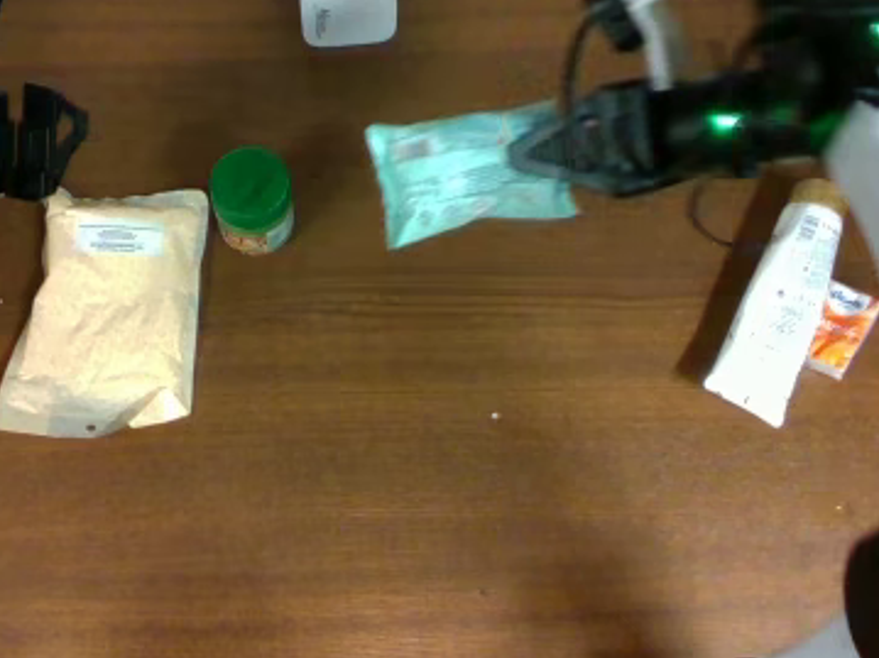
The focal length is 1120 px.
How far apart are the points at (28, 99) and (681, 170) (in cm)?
38.3
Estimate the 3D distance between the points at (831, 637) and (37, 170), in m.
0.503
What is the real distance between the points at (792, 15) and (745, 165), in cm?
8.5
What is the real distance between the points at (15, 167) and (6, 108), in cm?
3.7
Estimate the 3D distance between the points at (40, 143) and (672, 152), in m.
0.364
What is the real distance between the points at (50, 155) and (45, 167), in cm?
0.8
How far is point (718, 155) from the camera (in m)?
0.634
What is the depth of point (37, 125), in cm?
64.4
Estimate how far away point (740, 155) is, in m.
0.629
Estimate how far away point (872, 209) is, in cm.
52.0
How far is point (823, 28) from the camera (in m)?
0.545
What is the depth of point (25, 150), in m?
0.651
